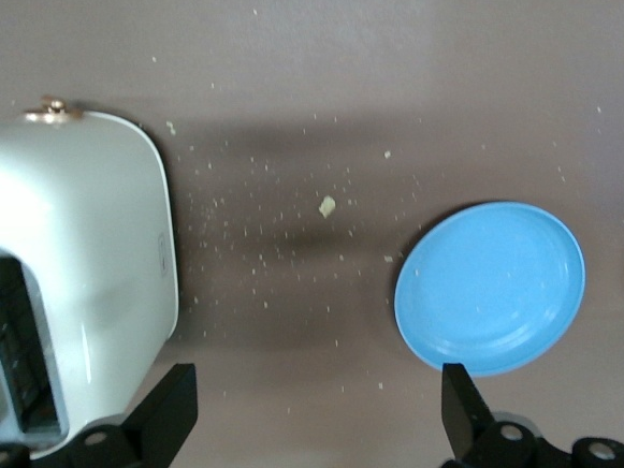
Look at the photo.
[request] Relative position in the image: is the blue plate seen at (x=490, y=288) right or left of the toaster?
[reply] right
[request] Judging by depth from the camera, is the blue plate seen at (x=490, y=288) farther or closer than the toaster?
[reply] farther
